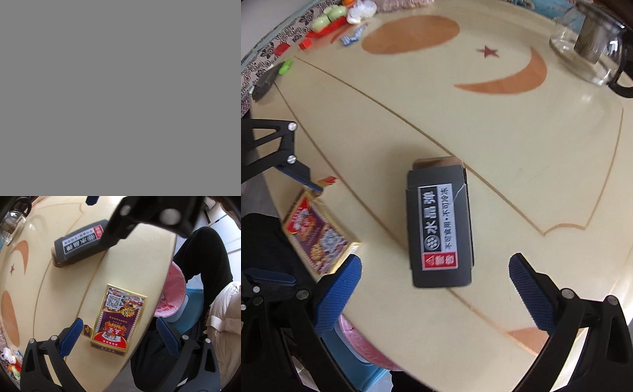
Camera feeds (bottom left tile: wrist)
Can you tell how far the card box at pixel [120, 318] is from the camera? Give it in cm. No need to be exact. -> 12 cm
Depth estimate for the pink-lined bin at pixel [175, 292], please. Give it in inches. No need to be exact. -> 16 in
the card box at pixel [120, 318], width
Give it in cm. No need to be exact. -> 5 cm
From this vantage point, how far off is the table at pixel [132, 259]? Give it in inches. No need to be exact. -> 6 in
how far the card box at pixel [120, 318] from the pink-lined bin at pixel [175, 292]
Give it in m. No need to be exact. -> 0.41 m
